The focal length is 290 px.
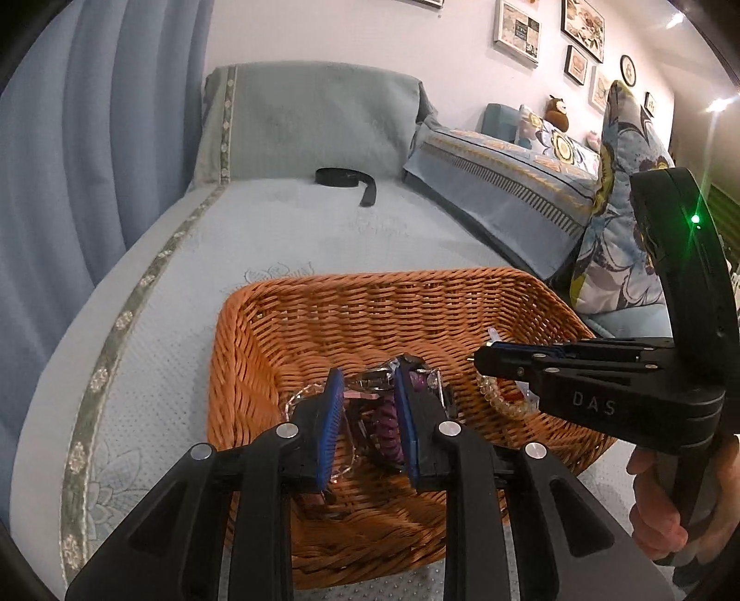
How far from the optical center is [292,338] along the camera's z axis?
0.219 metres

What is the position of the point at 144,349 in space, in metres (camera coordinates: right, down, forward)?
(-0.217, 0.042, 0.210)

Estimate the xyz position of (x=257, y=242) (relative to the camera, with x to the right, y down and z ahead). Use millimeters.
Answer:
(-174, -99, 410)

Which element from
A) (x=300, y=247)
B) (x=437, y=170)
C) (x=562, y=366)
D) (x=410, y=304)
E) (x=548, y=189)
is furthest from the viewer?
(x=437, y=170)

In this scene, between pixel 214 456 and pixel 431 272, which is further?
pixel 431 272

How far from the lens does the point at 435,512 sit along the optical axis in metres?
0.117

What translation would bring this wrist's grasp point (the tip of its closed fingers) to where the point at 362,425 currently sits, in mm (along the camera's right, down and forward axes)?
(-4, 29, 13)

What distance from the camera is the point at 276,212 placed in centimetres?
53.4

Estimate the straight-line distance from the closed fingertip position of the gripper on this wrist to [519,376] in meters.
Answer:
0.084

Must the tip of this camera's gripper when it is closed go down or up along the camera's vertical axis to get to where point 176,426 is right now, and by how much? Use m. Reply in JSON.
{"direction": "down", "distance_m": 0.054}

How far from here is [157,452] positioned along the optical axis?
139mm

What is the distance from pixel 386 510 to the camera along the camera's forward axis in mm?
122

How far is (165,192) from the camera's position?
637 millimetres

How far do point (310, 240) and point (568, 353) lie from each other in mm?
382

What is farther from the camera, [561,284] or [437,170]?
[437,170]

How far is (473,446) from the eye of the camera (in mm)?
68

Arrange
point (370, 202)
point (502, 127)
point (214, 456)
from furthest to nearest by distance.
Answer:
1. point (502, 127)
2. point (370, 202)
3. point (214, 456)

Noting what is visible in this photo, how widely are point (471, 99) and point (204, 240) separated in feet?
4.239

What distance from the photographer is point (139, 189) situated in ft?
1.540

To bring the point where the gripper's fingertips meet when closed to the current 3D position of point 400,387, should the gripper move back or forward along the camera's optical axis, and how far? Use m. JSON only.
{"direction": "back", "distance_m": 0.025}

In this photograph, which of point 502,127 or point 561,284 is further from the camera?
point 502,127

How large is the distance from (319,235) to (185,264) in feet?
0.720

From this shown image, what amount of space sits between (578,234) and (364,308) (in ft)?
1.331

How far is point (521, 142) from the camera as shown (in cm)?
94.4

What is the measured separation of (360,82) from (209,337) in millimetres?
989

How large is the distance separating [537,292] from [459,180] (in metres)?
0.548

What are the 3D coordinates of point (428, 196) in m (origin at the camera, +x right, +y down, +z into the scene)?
(0.181, -0.339, 0.827)
